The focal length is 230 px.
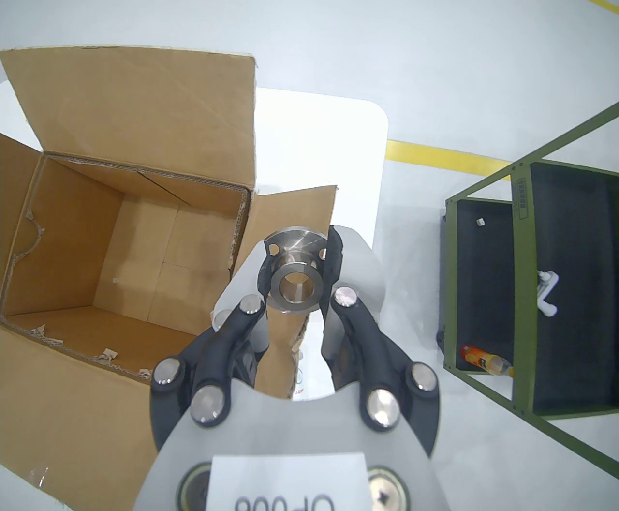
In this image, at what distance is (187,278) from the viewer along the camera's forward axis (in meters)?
0.417

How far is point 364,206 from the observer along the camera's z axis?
1.379 ft

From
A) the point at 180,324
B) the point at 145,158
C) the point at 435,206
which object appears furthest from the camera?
the point at 435,206

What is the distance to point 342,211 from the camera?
1.383 feet

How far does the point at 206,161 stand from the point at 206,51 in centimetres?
10.1

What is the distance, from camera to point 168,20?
1220 mm

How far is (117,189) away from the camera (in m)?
0.424

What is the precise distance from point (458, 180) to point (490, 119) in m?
0.392

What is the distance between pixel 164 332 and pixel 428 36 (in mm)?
1750

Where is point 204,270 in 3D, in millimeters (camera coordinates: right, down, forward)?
(-171, 44, 419)

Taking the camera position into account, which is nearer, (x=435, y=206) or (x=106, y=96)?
(x=106, y=96)

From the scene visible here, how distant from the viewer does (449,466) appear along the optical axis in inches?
35.38

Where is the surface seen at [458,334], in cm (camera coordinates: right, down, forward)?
(60.5, 33.5, 84.7)

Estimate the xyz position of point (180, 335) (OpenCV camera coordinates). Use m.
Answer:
(-0.203, 0.151, 0.391)

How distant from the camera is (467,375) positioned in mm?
720

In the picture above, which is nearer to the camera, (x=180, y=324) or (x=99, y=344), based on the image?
(x=99, y=344)

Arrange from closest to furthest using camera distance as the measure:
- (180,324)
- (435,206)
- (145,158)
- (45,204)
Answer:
(145,158)
(45,204)
(180,324)
(435,206)

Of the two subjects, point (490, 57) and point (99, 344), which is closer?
point (99, 344)

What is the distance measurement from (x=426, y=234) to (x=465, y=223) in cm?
16.2

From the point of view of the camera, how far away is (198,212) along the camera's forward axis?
43.2 centimetres

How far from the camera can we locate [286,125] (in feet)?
1.452

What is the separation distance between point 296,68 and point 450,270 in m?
1.197

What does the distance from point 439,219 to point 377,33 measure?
1047mm
